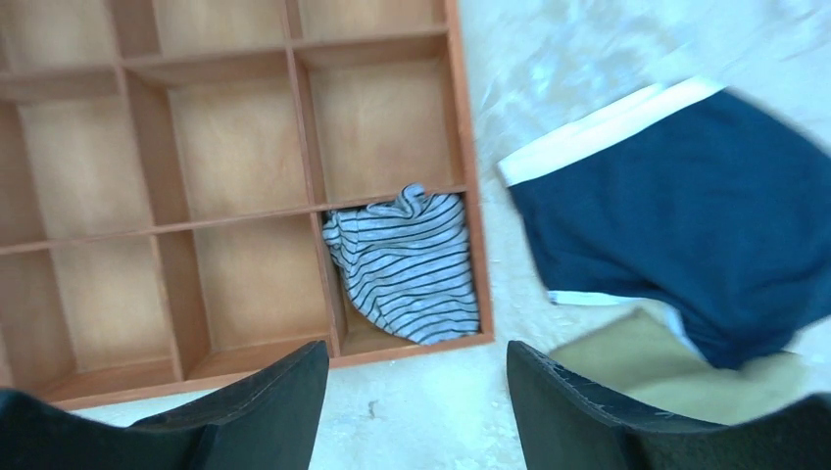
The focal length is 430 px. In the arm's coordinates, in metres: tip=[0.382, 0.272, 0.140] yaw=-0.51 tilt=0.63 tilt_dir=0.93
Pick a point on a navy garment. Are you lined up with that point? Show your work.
Navy garment: pixel (679, 219)
Going straight down, the gripper lands at: (401, 288)
Gap right in the picture ~ 0.192 m
Gap up in the picture ~ 0.034 m
Picture right, in the arm's axes = (cos(yaw), sin(yaw)) = (cos(-0.51), sin(-0.51)) = (0.873, -0.488)
Picture up, in the arm's axes = (-sin(yaw), cos(yaw)) = (0.488, 0.873)
Move = gap right * picture right + gap up * picture up = 0.192 * (0.873, -0.488) + 0.034 * (0.488, 0.873) = (0.184, -0.064) m
New position = tip + move = (0.382, 0.272) + (0.184, -0.064) = (0.566, 0.208) m
Length of the move = sqrt(0.184**2 + (-0.064)**2) = 0.195 m
Lined up (within 0.02 m)? 0.195 >= 0.02, so no
